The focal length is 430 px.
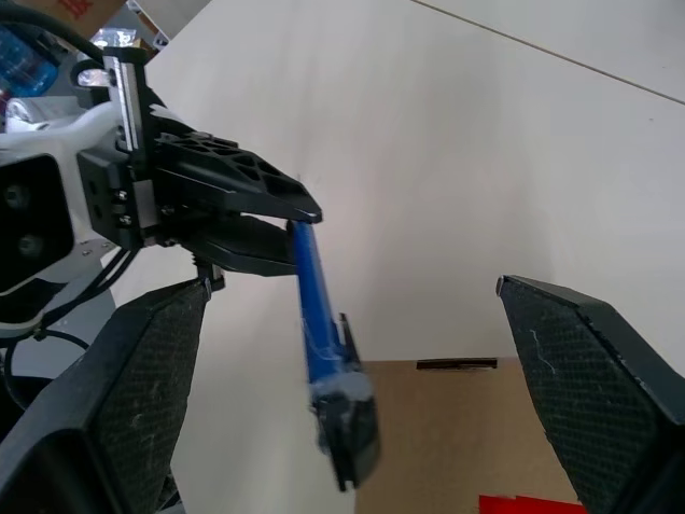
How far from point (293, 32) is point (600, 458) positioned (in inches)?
19.42

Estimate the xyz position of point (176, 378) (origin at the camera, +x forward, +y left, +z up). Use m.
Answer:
(0.078, 0.031, -0.023)

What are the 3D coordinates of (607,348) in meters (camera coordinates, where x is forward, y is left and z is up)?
(0.066, -0.041, -0.014)

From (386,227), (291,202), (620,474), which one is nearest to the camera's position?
(620,474)

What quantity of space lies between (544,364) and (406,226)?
21.4 cm

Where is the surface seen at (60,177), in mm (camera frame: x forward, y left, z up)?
(145, 98, 28)

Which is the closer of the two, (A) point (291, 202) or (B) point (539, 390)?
(B) point (539, 390)

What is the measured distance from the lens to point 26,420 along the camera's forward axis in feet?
0.177

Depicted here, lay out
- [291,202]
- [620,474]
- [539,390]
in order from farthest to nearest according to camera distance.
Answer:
[291,202] > [539,390] > [620,474]

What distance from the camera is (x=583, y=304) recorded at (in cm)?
7.4

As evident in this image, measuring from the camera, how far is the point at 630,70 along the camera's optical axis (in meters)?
0.270

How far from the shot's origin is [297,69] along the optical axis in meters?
0.430

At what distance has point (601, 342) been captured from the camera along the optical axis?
0.067 metres

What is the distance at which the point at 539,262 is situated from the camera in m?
0.244

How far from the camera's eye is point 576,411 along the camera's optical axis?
0.235ft

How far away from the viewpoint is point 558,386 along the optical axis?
7.7 centimetres

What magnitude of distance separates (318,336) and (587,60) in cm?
29.2

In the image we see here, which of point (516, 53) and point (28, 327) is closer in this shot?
point (28, 327)

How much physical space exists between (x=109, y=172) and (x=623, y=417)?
0.156 m

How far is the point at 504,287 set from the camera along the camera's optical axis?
0.334ft

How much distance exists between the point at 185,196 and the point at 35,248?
0.052 metres
